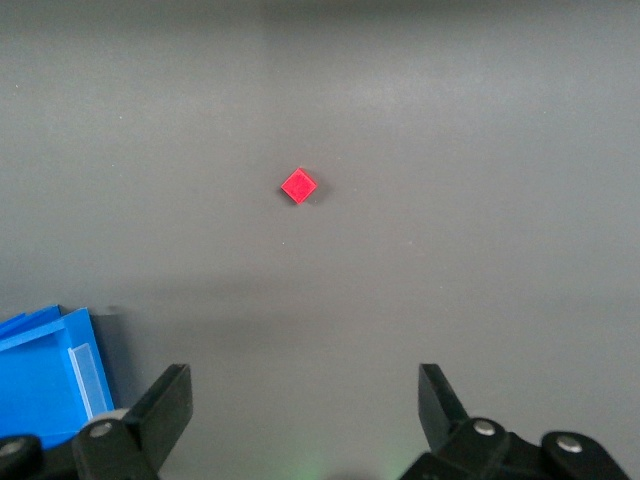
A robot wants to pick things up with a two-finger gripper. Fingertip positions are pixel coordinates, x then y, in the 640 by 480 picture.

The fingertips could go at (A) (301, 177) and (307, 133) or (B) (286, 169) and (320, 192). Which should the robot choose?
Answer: B

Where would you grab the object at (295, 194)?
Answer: [[285, 171], [313, 199]]

